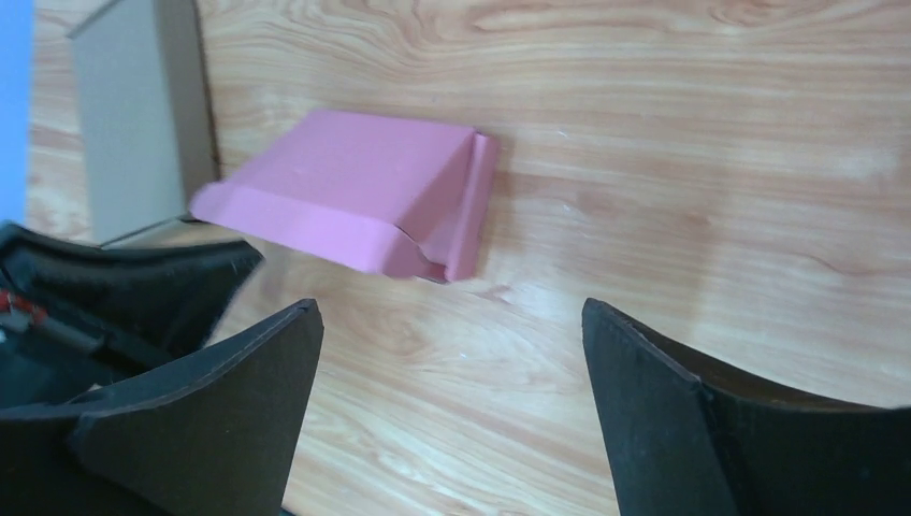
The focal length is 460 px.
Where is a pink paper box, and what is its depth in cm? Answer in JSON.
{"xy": [365, 190], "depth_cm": 22.3}
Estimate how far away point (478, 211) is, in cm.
26.4
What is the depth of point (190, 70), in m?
0.37
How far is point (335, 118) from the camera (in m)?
0.29
